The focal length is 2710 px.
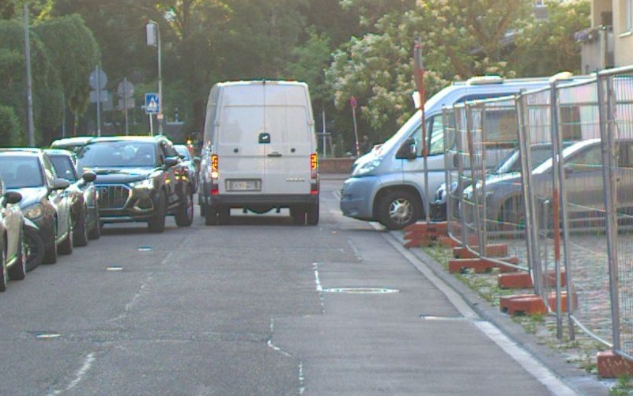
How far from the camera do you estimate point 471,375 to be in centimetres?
1841

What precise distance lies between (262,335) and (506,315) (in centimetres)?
347

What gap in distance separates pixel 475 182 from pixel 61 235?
7829 millimetres

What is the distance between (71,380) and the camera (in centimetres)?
1746

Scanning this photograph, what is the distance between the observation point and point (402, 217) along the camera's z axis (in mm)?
46265

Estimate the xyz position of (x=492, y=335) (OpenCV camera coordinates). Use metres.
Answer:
(1.45, 1.12, 22.28)

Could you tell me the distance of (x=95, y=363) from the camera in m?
19.0

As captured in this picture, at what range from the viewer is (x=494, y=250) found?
35.0 m

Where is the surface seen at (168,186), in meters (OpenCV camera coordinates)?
(-2.41, -0.18, 44.11)

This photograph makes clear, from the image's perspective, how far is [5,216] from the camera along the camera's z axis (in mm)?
28215

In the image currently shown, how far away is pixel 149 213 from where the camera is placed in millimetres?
44186

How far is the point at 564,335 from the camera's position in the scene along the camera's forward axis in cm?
2179

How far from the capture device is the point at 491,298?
88.5ft

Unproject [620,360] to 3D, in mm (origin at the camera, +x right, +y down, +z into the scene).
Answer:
(2179, 1151, 19402)
